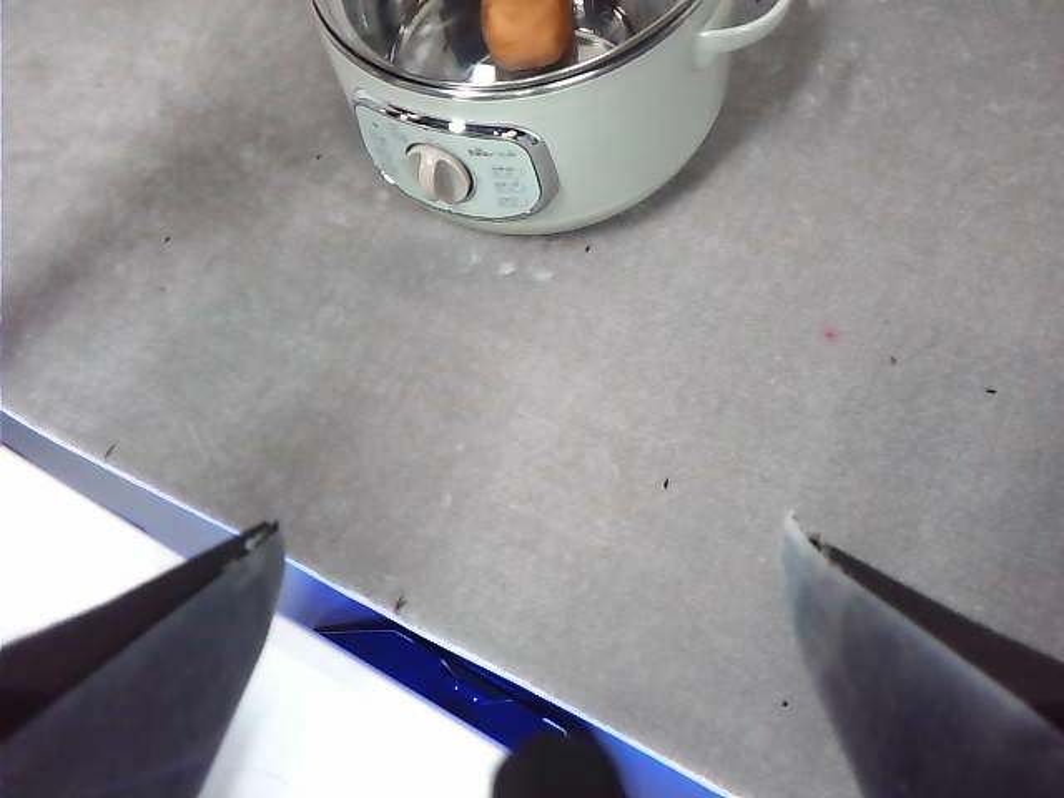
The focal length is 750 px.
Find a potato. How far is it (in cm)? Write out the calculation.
Position in the image: (524, 32)
Edges: (484, 36), (574, 36)
Size in pixels = 574 - 484 = 90 px
Real size ≈ 5.5 cm
Distance from the camera = focal length * real size / size in pixels = 750 * 5.5 / 90 = 45.8 cm
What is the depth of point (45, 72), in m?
0.61
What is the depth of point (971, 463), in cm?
40.3
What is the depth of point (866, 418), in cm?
42.0
